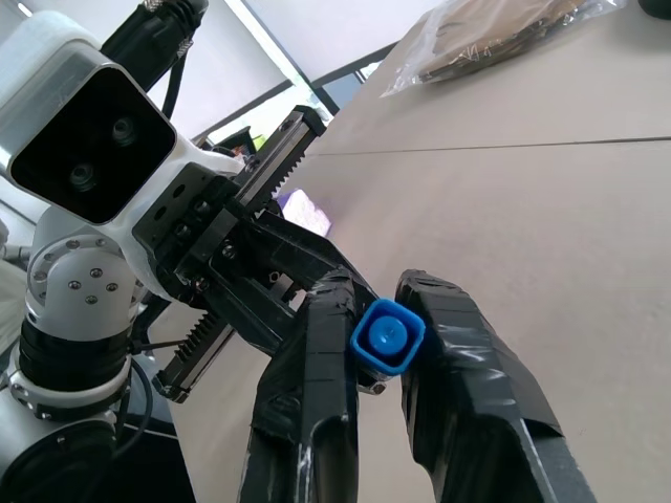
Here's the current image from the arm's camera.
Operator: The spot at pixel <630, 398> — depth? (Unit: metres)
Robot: 0.171m
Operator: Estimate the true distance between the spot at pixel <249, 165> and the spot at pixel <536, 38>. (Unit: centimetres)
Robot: 37.4cm
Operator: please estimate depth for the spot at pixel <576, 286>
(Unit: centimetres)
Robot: 21.8cm
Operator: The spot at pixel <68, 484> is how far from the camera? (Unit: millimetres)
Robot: 245mm
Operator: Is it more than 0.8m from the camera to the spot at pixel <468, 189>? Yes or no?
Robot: no
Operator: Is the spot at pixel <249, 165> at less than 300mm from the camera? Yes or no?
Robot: yes
